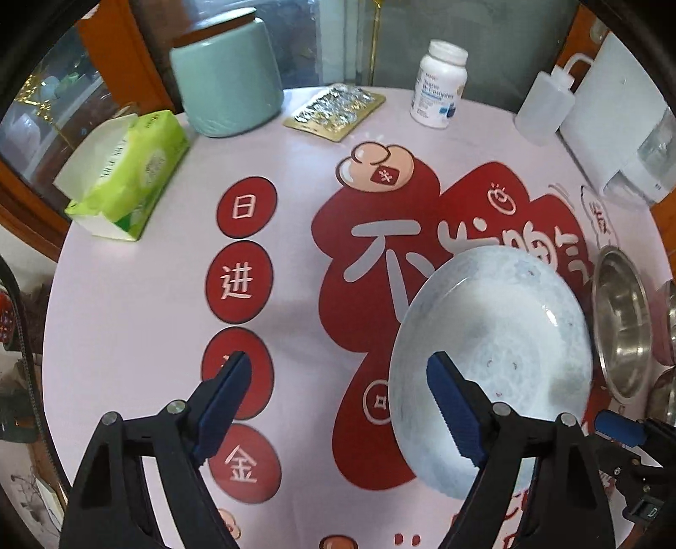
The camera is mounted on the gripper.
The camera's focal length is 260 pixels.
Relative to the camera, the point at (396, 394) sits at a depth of 13.2 cm.
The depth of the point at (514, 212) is 20.3 cm.
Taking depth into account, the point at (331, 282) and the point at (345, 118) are 18.1 cm apart.
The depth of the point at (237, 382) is 9.4 cm.
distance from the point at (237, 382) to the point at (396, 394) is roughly 8.4 cm
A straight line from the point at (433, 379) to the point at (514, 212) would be 20.1 cm long.
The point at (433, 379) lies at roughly 10.2 cm from the camera.
